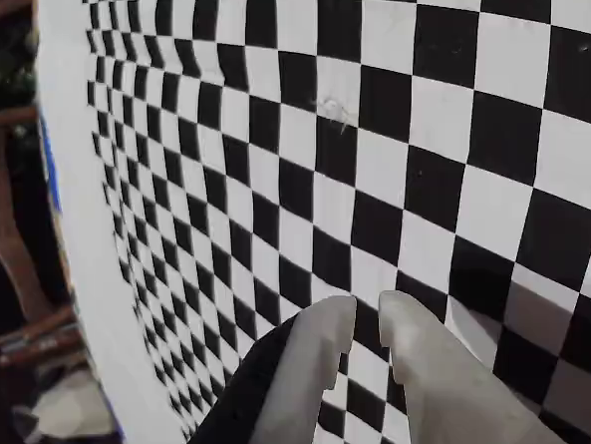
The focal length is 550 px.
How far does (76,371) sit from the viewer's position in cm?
130.0

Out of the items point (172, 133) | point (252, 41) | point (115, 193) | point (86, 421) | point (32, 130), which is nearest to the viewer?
point (252, 41)

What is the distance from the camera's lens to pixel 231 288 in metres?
0.263

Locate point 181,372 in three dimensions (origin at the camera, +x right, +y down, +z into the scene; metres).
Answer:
(-0.083, 0.108, 0.374)

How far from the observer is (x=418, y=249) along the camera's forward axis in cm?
15.9

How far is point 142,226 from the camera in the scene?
1.118ft

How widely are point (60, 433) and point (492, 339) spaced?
134.7 cm

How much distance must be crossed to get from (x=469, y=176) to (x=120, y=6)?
0.788 ft

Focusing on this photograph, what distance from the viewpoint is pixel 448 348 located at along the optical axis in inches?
3.61

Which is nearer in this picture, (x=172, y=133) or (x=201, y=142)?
(x=201, y=142)

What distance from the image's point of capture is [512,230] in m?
0.130

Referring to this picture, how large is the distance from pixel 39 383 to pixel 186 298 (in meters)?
1.210

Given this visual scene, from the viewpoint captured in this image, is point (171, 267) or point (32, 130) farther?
point (32, 130)

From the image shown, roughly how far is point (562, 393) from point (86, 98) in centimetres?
37.2

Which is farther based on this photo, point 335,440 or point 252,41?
point 335,440

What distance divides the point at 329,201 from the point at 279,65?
1.99 inches

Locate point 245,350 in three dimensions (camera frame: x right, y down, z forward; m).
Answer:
(-0.026, 0.065, 0.271)

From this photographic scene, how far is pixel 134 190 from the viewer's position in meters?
0.334

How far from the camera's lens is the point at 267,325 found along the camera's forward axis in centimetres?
24.2

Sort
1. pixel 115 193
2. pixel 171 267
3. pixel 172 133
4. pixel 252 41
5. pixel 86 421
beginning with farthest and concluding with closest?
pixel 86 421
pixel 115 193
pixel 171 267
pixel 172 133
pixel 252 41

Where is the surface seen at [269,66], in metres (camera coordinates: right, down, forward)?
(-0.010, -0.055, 0.189)

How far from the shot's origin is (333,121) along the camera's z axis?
172 millimetres

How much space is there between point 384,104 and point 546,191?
0.180 feet
